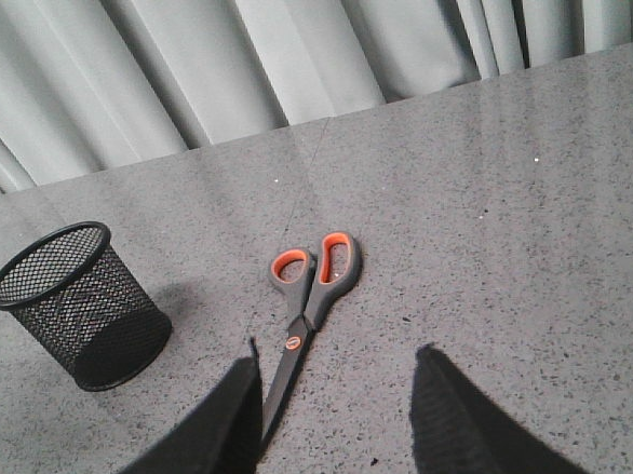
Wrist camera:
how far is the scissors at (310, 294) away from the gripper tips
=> Around 274 millimetres.
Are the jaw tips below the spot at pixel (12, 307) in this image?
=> Yes.
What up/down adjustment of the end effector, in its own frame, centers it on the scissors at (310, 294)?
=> 98 millimetres down.
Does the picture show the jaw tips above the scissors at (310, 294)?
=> No.
